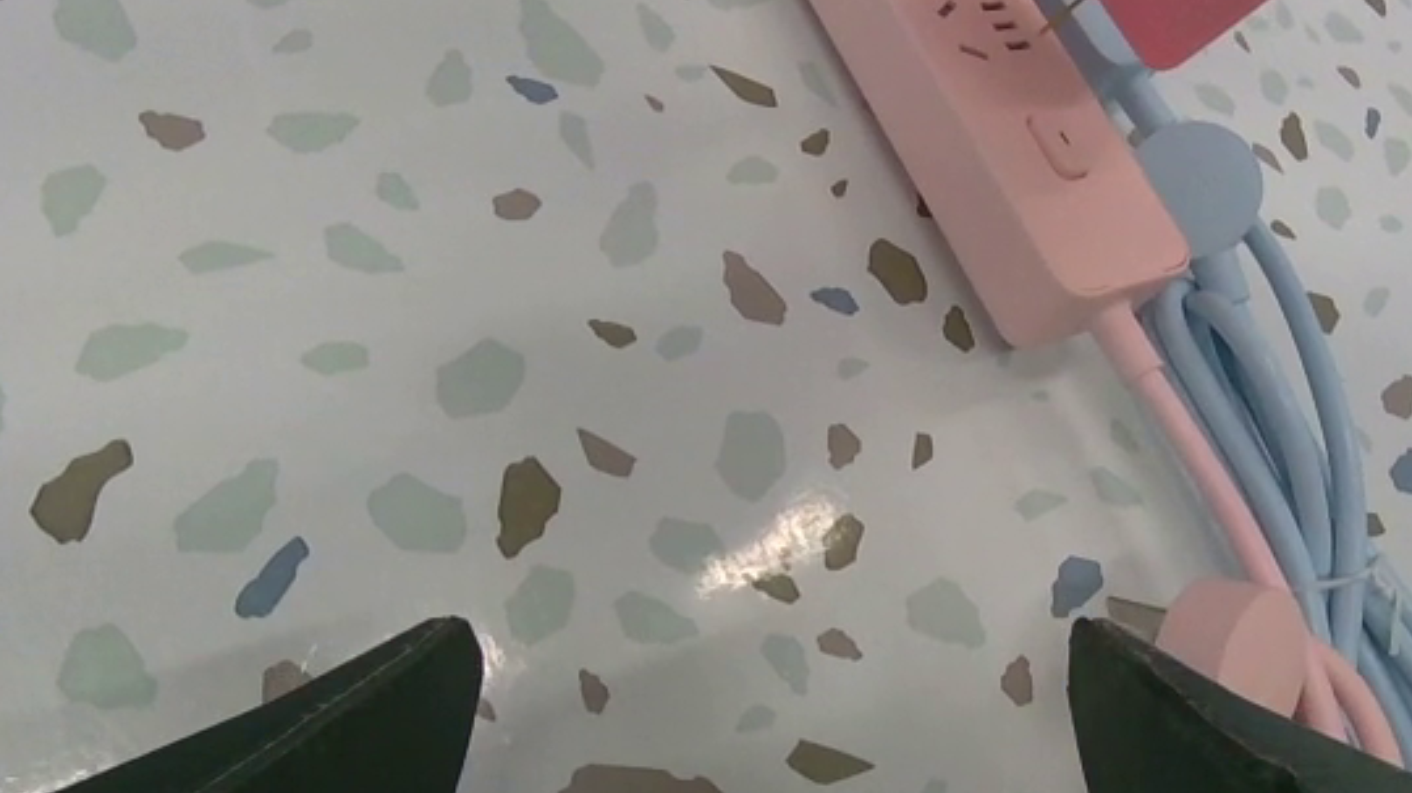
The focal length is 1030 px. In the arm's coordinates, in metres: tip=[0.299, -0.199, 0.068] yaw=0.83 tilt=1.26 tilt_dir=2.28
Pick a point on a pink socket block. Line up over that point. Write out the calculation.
Pink socket block: pixel (1051, 215)
Where the gripper would land: (674, 709)
Gap right in the image ≈ 0.070 m
Gap up in the image ≈ 0.106 m
Image right, in the arm's axes = (cos(yaw), sin(yaw)) = (cos(0.83), sin(0.83)) = (0.675, 0.738)
Image up, in the arm's axes = (-sin(yaw), cos(yaw)) = (-0.738, 0.675)
Move = gap right * image right + gap up * image up = 0.070 * (0.675, 0.738) + 0.106 * (-0.738, 0.675) = (-0.031, 0.123) m
Target = tip + move = (0.299, -0.199) + (-0.031, 0.123) = (0.268, -0.076) m
Distance to move = sqrt((-0.031)^2 + 0.123^2) = 0.127 m
Lined up to begin with (within 0.02 m)? 0.127 >= 0.02, so no
